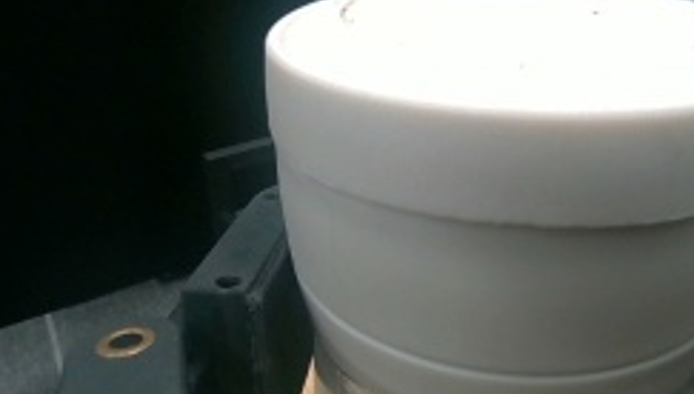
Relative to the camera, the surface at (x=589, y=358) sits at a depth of 6.3 centimetres.
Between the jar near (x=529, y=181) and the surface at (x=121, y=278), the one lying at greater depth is the surface at (x=121, y=278).
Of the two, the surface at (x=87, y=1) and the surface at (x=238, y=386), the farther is the surface at (x=87, y=1).
